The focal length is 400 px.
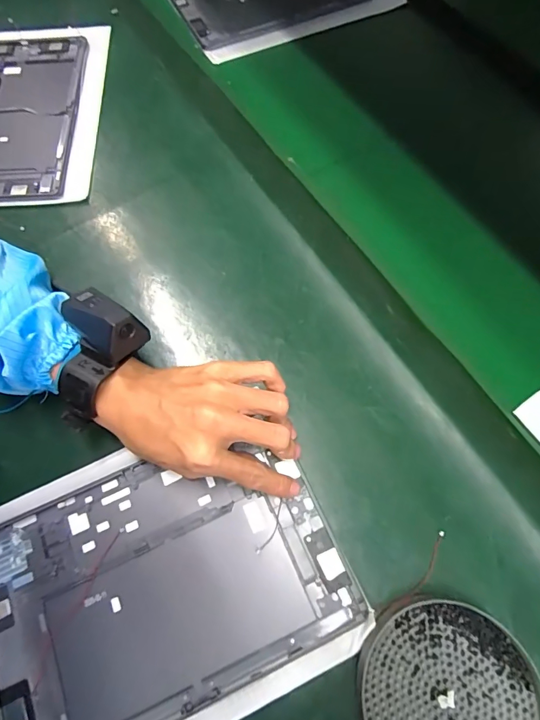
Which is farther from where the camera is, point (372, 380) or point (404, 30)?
point (404, 30)

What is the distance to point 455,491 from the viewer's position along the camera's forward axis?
1.062ft

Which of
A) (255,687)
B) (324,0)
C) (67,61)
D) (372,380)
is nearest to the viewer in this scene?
(255,687)

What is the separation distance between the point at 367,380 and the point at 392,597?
160 millimetres

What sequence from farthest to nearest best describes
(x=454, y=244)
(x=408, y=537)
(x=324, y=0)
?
(x=324, y=0), (x=454, y=244), (x=408, y=537)

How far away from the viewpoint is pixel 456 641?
0.946 ft

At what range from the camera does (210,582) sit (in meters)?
0.300

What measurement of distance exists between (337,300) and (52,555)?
31.3cm

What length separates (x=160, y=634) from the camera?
0.290 metres

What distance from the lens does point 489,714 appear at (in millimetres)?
276

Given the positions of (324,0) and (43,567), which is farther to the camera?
(324,0)

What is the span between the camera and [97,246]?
15.50 inches

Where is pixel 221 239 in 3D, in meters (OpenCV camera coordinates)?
(-0.049, -0.122, 0.397)

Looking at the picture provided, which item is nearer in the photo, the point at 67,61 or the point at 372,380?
the point at 372,380

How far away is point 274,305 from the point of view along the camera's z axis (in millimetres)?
374

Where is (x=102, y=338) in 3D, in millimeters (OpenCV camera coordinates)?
(-115, -15, 268)

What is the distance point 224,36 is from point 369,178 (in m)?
0.286

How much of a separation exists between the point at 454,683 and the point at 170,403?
263 millimetres

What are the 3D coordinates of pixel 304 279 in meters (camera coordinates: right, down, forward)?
(0.031, -0.078, 0.381)

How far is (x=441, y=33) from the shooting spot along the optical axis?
532 millimetres

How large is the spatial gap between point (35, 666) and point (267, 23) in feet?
2.336

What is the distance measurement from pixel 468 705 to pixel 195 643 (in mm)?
183

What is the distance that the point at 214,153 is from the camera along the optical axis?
0.434 m
